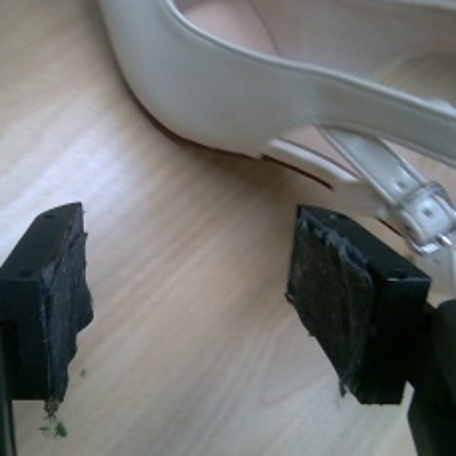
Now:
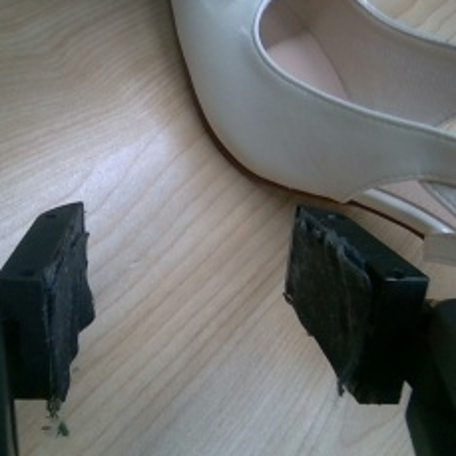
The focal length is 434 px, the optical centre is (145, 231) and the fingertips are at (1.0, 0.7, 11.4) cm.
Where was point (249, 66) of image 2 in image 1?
[159, 21]
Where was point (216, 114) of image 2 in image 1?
[133, 75]
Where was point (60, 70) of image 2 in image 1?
out of view
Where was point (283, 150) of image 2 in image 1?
[197, 107]
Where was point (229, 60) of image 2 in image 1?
[143, 18]
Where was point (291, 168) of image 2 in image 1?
[205, 124]
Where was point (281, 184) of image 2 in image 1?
[201, 143]
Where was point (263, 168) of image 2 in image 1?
[182, 127]
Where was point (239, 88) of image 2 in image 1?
[154, 47]
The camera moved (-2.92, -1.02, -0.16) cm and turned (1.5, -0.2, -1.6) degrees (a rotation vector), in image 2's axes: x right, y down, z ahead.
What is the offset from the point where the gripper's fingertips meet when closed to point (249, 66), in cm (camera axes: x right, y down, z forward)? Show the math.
Match in image 1: (159, 21)
Lens distortion: small
Without the rotation = (159, 21) rotated by (-1.5, 0.2, 1.6) degrees = (166, 35)
Shift in x = 166 - 249 = -83 px
Pixels from centre = 166 - 145 = 21 px
Depth = (focal length × move right - pixels from centre × move ahead) / shift = (434 × (-2.92) - 21 × (-0.16)) / (-83) = (-1267.28 - (-3.36)) / (-83) = -1263.92 / (-83) = 15.2 cm
Right of the camera = (x - centre x) × depth / focal length = (249 - 145) × 15.2 / 434 = 3.6 cm
Down from the camera = (y - centre y) × depth / focal length = (66 - 231) × 15.2 / 434 = -5.8 cm
From the fingertips = (right, down, depth) - fingertips = (3.6, -5.8, 15.2) - (1.0, 0.7, 11.4) = (2.6, -6.5, 3.8) cm
Would closing now pinch that exact spot? no
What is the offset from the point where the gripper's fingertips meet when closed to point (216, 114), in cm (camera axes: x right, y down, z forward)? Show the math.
Match in image 1: (133, 75)
Lens distortion: small
Without the rotation = (133, 75) rotated by (-1.5, 0.2, 1.6) degrees = (139, 87)
Shift in x = 139 - 216 = -77 px
Pixels from centre = 139 - 145 = -6 px
Depth = (focal length × move right - pixels from centre × move ahead) / shift = (434 × (-2.92) - (-6) × (-0.16)) / (-77) = (-1267.28 - 0.96) / (-77) = -1268.24 / (-77) = 16.5 cm
Right of the camera = (x - centre x) × depth / focal length = (216 - 145) × 16.5 / 434 = 2.7 cm
Down from the camera = (y - centre y) × depth / focal length = (114 - 231) × 16.5 / 434 = -4.4 cm
From the fingertips = (right, down, depth) - fingertips = (2.7, -4.4, 16.5) - (1.0, 0.7, 11.4) = (1.7, -5.1, 5.1) cm
Would closing now pinch that exact spot? no
